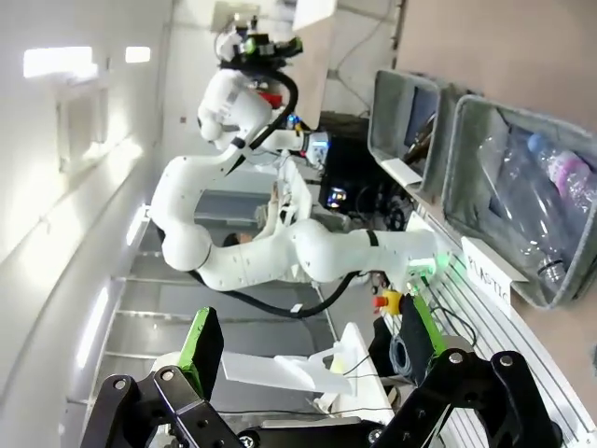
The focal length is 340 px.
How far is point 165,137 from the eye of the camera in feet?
18.137

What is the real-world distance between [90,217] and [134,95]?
1.861m

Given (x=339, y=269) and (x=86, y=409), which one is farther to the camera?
(x=86, y=409)

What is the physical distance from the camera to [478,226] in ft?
1.793

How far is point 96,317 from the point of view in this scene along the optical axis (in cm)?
274.7

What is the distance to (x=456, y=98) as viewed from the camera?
1.811 feet

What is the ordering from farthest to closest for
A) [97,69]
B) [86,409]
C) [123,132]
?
[123,132] → [97,69] → [86,409]

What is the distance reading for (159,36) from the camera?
4295 mm

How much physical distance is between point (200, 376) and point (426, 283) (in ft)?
2.763

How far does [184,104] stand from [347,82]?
14.561 ft

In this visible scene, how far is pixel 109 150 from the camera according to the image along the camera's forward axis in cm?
306.7

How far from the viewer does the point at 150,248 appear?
4.054m

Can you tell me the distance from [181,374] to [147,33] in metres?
4.951

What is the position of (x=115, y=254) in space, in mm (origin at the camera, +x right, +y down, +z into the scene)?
(-2093, 270, 3493)

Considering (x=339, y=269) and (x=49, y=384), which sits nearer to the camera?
(x=339, y=269)

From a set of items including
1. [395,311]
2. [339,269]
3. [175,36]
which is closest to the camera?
[339,269]

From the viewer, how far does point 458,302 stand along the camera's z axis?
782 millimetres

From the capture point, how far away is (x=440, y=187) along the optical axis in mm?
621

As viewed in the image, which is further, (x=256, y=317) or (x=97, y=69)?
(x=256, y=317)

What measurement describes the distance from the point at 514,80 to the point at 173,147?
591.2 cm

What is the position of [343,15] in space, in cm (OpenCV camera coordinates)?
(25.3, -121.3, 164.6)

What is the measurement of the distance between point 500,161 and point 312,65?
162.1cm

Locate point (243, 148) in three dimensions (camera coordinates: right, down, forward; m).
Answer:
(-0.134, -0.199, 0.807)
